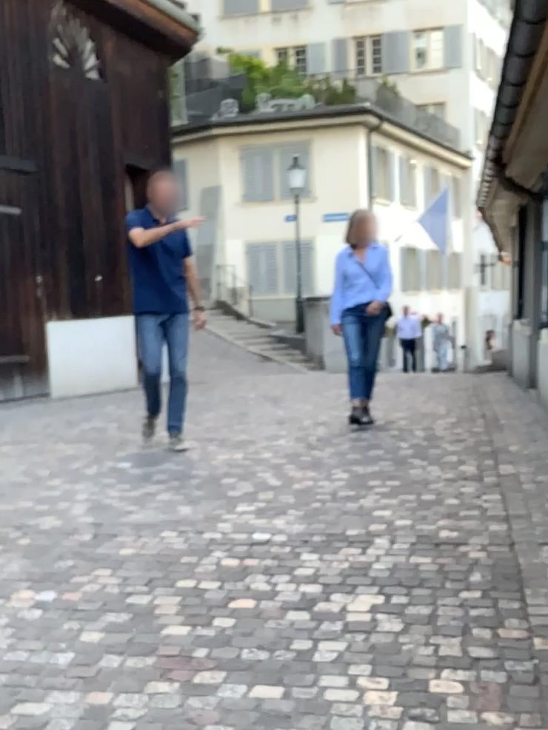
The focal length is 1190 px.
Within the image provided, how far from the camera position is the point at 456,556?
4769 millimetres

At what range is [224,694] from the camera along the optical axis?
133 inches

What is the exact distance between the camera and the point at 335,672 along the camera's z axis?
3.51m

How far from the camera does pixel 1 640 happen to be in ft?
12.9
